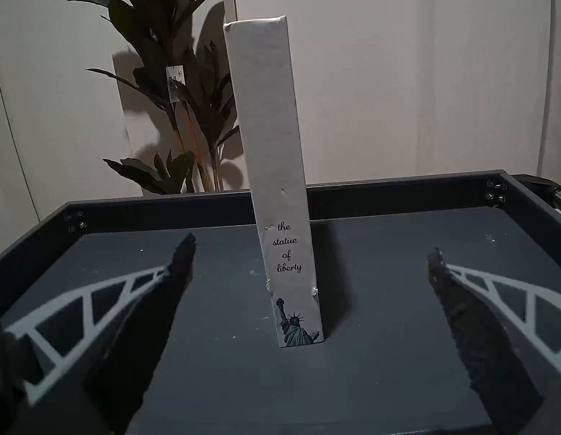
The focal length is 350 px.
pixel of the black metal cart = (405, 189)
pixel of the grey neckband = grey neckband not found
